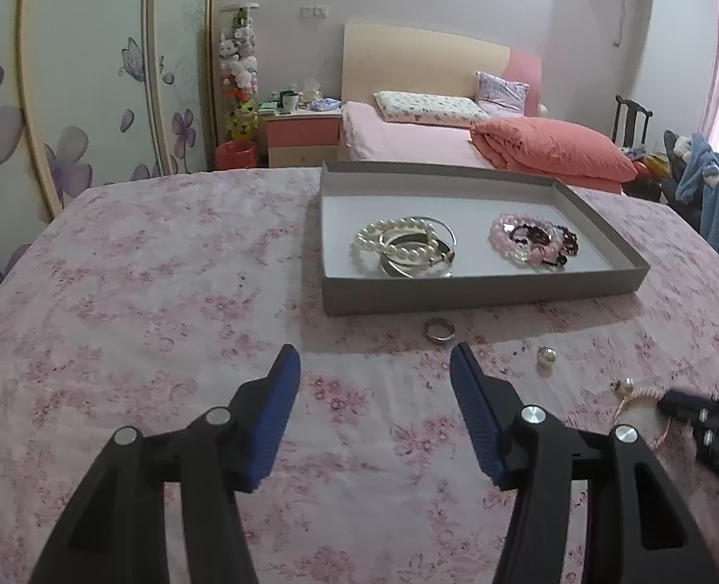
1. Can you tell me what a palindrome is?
A palindrome is a word or phrase that reads the same forwards and backwards, such as "level".
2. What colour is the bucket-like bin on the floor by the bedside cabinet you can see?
Red
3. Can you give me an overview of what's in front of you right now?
I'm over a cloth-covered surface in a bedroom, with a shallow box holding bracelets and bangles in front of me. A ring and a few other small pieces of jewellery lie outside the box, and another gripper is at the right edge. Behind the table there's a bed with pillows and a folded quilt, next to a bedside cabinet.
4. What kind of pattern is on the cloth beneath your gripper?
A floral print
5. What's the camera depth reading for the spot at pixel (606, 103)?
I'd estimate 202.7 cm.
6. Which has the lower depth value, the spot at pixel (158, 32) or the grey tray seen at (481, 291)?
The nearer one is the grey tray seen at (481, 291).
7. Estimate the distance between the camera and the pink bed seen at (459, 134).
I'd say 162.6 cm.
